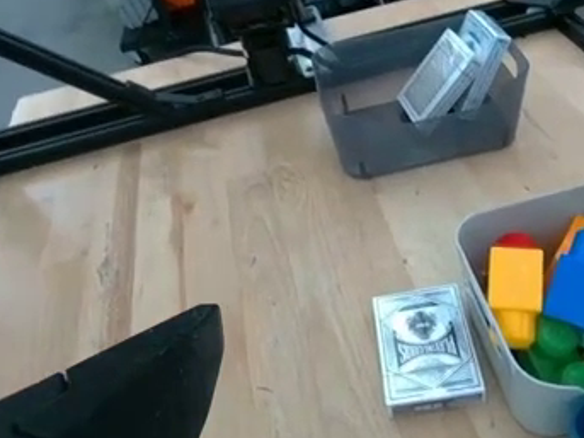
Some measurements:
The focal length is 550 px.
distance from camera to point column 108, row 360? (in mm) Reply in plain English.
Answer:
It's about 83 mm away.
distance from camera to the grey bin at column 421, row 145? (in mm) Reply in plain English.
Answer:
It's about 523 mm away.
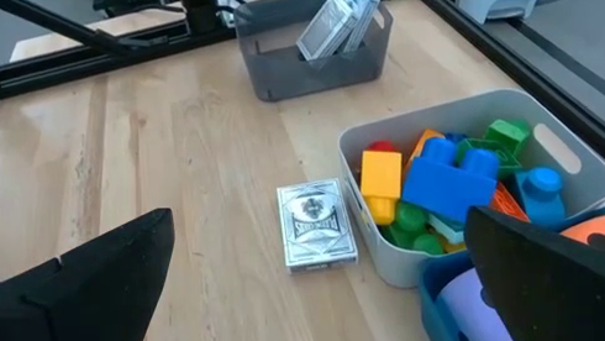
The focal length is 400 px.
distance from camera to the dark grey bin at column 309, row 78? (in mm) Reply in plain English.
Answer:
It's about 524 mm away.
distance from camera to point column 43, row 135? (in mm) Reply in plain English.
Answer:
It's about 538 mm away.
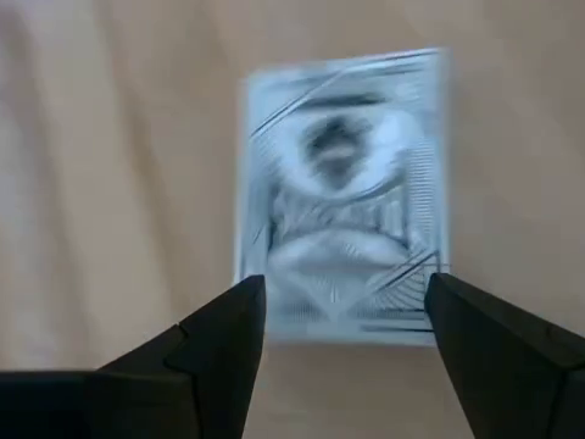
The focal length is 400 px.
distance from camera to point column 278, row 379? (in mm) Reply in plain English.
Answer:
It's about 123 mm away.
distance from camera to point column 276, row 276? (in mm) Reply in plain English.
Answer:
It's about 120 mm away.
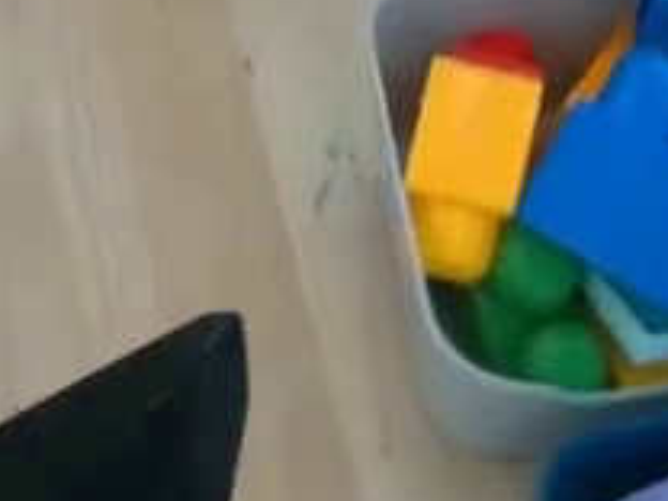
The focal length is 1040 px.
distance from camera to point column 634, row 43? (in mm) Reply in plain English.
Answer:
It's about 325 mm away.
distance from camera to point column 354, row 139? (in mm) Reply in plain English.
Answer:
It's about 385 mm away.
